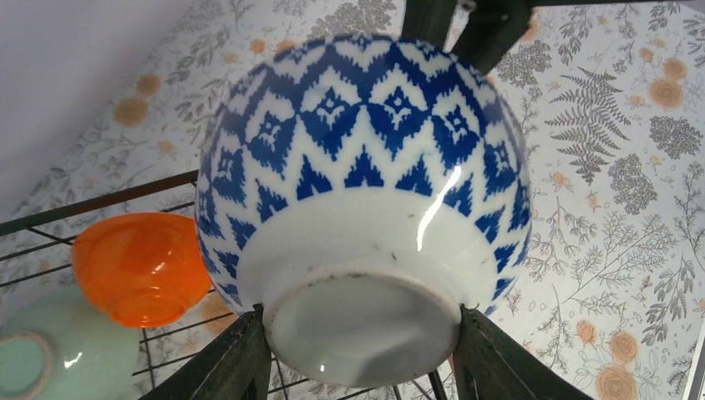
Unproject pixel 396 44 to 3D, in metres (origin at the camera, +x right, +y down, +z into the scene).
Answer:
(0.011, -0.039, 0.090)

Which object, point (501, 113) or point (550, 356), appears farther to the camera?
point (550, 356)

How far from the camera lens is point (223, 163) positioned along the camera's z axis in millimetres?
91

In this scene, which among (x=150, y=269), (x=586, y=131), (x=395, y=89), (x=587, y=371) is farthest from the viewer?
(x=586, y=131)

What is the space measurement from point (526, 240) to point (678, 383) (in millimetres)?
413

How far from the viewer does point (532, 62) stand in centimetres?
45.8

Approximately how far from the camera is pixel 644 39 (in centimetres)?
47.0

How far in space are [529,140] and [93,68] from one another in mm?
506

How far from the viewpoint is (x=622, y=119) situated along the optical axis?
1.436 ft

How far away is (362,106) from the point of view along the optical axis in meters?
0.079

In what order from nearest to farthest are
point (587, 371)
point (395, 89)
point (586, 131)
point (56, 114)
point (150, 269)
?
1. point (395, 89)
2. point (150, 269)
3. point (587, 371)
4. point (56, 114)
5. point (586, 131)

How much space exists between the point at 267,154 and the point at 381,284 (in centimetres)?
3.9

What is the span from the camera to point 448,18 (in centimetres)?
10.3

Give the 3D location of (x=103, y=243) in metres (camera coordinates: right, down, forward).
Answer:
(-0.189, 0.033, 0.272)

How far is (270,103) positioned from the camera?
0.286 feet

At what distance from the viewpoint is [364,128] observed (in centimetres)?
7.8

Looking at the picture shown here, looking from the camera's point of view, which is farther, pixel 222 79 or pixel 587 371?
pixel 222 79

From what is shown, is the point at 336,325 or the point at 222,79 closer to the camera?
the point at 336,325

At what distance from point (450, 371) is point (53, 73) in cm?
50.1

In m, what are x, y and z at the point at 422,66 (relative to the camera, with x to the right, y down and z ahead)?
(0.017, -0.032, 0.087)

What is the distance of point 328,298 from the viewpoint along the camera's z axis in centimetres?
8.3

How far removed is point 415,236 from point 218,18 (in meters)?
0.500

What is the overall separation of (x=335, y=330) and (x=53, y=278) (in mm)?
426
